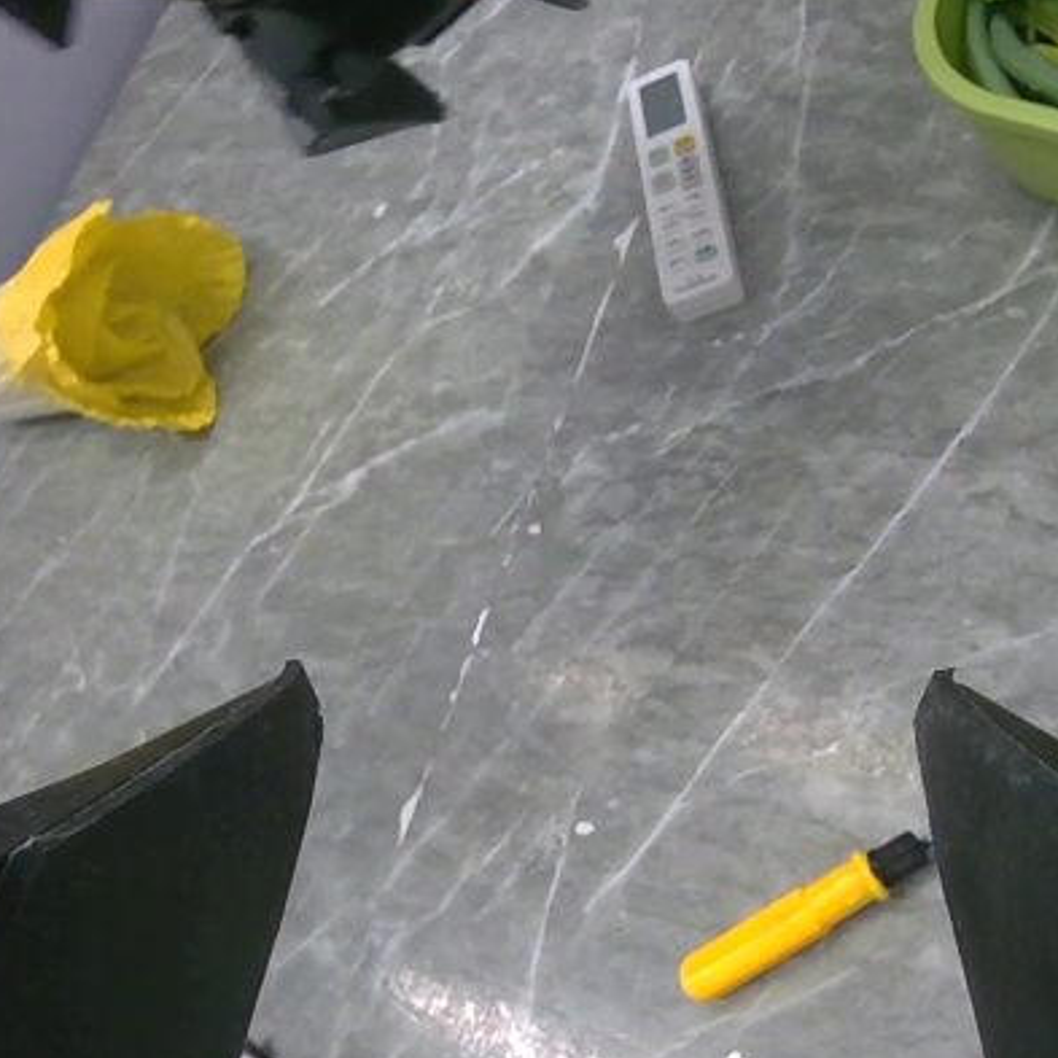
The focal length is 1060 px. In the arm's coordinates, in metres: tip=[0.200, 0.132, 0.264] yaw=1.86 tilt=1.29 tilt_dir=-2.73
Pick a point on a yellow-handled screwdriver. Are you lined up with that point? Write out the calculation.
Yellow-handled screwdriver: pixel (865, 878)
Spot straight below the gripper: (945, 885)
Error right in the image ≈ -0.024 m
Error up in the image ≈ 0.001 m
Image right, in the arm's axes = (cos(yaw), sin(yaw)) = (cos(1.86), sin(1.86)) = (-0.285, 0.958)
Image up, in the arm's axes = (-sin(yaw), cos(yaw)) = (-0.958, -0.285)
Move = error right * image right + error up * image up = -0.024 * (-0.285, 0.958) + 0.001 * (-0.958, -0.285) = (0.006, -0.023) m
Goal = tip + move = (0.200, 0.132) + (0.006, -0.023) = (0.206, 0.109) m
Length of the move = sqrt(0.006^2 + (-0.023)^2) = 0.024 m
Lined up (within 0.02 m)? 0.024 >= 0.02, so no
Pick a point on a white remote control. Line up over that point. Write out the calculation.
White remote control: pixel (674, 152)
Spot straight below the gripper: (945, 885)
Error right in the image ≈ -0.092 m
Error up in the image ≈ 0.350 m
Image right, in the arm's axes = (cos(yaw), sin(yaw)) = (cos(1.86), sin(1.86)) = (-0.285, 0.958)
Image up, in the arm's axes = (-sin(yaw), cos(yaw)) = (-0.958, -0.285)
Move = error right * image right + error up * image up = -0.092 * (-0.285, 0.958) + 0.350 * (-0.958, -0.285) = (-0.309, -0.188) m
Goal = tip + move = (0.200, 0.132) + (-0.309, -0.188) = (-0.109, -0.056) m
Length of the move = sqrt((-0.309)^2 + (-0.188)^2) = 0.362 m
Lined up before moving (within 0.02 m)? 0.362 >= 0.02, so no
